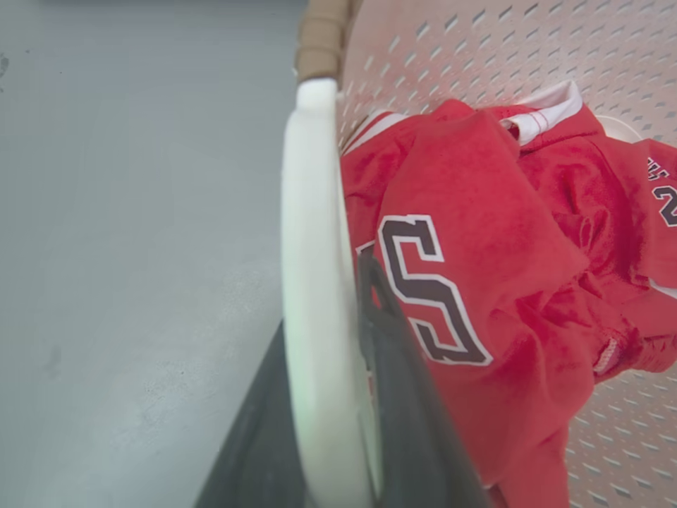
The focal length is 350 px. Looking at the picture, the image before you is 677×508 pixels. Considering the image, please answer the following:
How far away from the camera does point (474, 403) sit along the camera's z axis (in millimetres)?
124

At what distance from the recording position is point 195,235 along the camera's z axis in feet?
0.707

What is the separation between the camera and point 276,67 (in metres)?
0.404

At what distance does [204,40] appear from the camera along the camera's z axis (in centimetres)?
41.7

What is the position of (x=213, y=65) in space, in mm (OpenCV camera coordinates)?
(-137, -207, 376)

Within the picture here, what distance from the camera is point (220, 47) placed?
0.412 meters

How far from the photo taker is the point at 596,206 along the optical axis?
19.6 centimetres

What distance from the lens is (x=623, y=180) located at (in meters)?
0.196

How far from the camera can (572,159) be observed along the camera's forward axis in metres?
0.200

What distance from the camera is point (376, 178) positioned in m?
0.157
